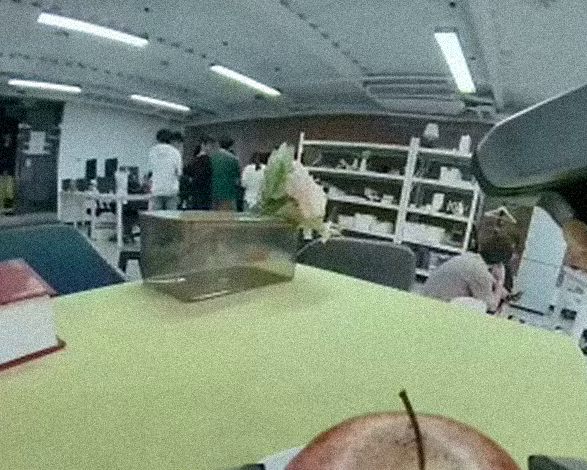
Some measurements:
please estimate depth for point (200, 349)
270 mm
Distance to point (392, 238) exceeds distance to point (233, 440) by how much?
4253 mm
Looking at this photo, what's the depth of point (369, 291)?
509 mm
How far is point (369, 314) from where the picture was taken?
388 mm
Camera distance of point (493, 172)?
105 mm
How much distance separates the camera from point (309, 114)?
5494 mm
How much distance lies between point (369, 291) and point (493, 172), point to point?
425 mm
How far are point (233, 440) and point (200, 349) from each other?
120 mm
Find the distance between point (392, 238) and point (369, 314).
4236 mm
